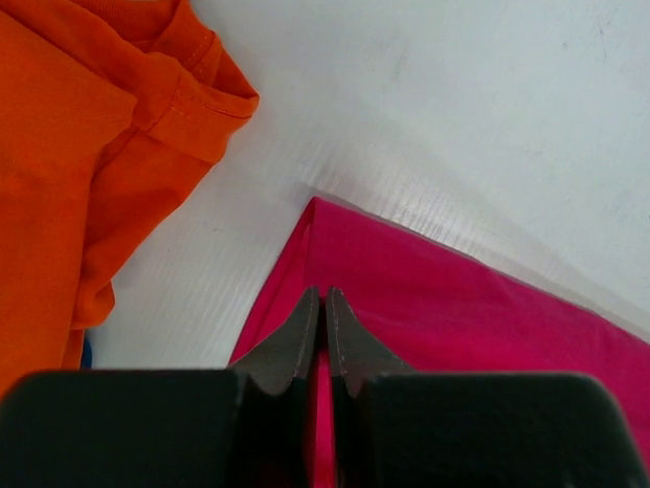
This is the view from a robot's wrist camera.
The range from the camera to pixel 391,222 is twenty-three centimetres.
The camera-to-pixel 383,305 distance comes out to twenty-three centimetres.
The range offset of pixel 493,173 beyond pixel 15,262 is seven centimetres.
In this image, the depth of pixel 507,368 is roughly twenty-four centimetres.
